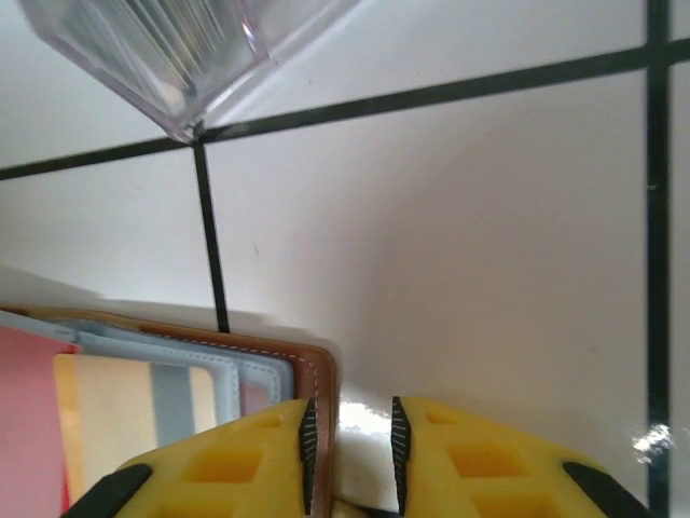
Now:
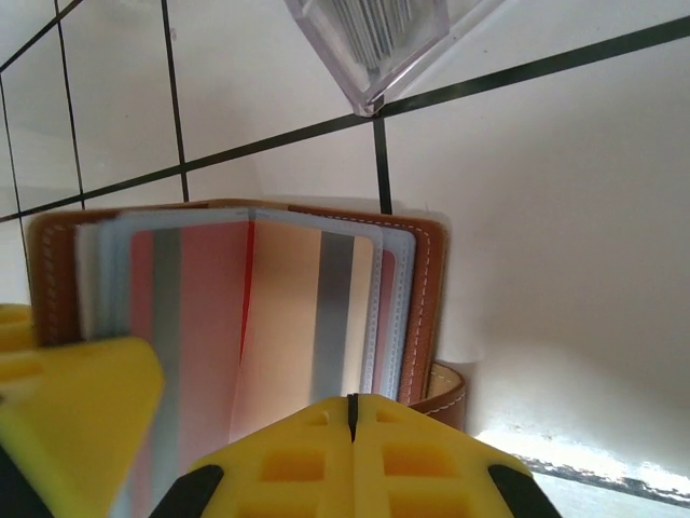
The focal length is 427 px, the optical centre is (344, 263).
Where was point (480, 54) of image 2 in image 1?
[305, 84]
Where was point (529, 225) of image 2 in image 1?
[361, 274]
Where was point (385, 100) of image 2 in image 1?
[205, 125]
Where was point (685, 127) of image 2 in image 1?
[498, 185]
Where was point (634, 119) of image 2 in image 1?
[455, 172]
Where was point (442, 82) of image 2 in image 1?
[266, 111]
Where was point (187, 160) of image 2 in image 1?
out of view
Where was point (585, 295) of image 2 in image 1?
[416, 348]
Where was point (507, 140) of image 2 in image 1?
[335, 183]
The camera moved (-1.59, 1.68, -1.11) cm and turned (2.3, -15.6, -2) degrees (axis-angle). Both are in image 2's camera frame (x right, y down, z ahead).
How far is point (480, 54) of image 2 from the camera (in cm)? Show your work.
Match in image 1: (305, 84)
Lens distortion: small
With the camera's turn undone = (305, 84) rotated by (-2.3, 15.6, 2) degrees = (428, 102)
Disparity in x = 428 − 480 = -52 px
Pixels from centre = 428 − 344 = 84 px
Depth = (focal length × move right − pixels from centre × move ahead) / disparity = (427 × (-1.59) − 84 × (-1.11)) / (-52) = (-678.93 − (-93.24)) / (-52) = -585.69 / (-52) = 11.3 cm
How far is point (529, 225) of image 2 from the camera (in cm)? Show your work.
Match in image 1: (361, 274)
Lens distortion: small
With the camera's turn undone = (361, 274) rotated by (-2.3, 15.6, 2) degrees = (481, 295)
Disparity in y = 295 − 225 = 70 px
Pixels from centre = 295 − 263 = 32 px
Depth = (focal length × move down − pixels from centre × move ahead) / disparity = (427 × 1.68 − 32 × (-1.11)) / 70 = (717.36 − (-35.52)) / 70 = 752.88 / 70 = 10.8 cm
